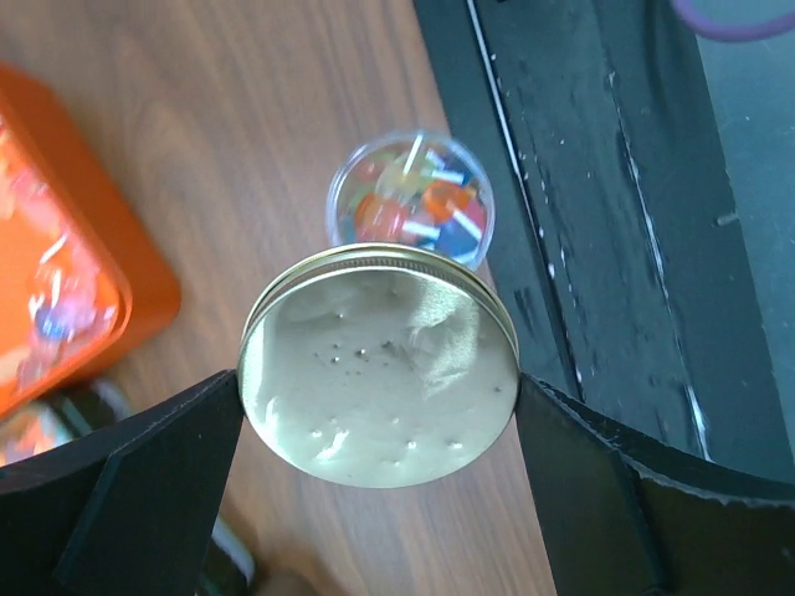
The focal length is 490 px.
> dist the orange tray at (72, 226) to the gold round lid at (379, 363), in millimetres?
213 mm
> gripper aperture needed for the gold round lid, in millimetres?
73 mm
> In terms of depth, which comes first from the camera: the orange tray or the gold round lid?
The gold round lid
